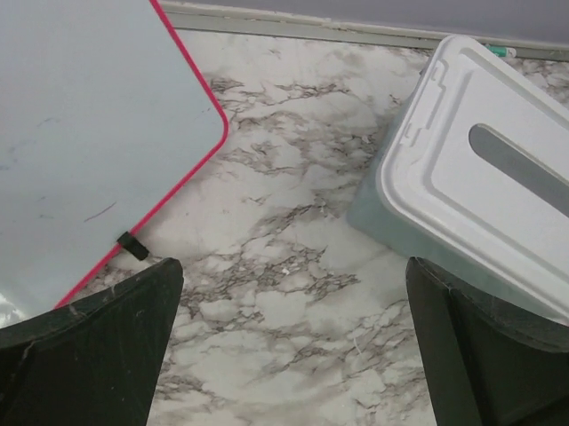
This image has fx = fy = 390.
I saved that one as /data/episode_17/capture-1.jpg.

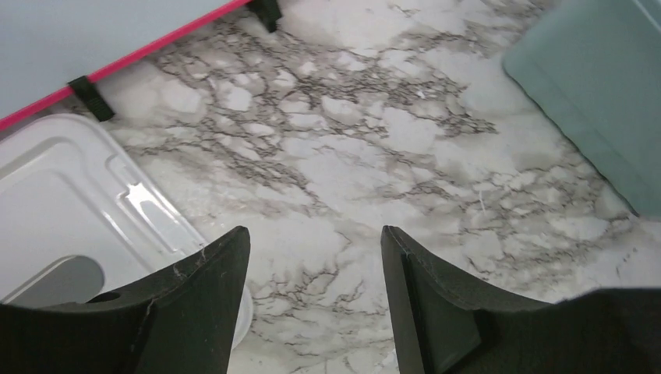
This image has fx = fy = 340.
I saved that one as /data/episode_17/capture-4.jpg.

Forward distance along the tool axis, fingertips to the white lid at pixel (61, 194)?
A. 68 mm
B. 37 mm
A
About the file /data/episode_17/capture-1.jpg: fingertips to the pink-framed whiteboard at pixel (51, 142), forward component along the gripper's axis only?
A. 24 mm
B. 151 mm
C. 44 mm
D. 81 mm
B
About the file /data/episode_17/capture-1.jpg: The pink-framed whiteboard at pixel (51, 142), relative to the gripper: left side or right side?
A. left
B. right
A
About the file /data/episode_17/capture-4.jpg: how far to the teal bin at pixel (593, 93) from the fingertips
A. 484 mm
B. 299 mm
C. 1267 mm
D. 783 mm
B
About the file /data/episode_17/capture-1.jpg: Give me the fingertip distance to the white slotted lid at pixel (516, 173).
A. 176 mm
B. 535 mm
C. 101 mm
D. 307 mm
D
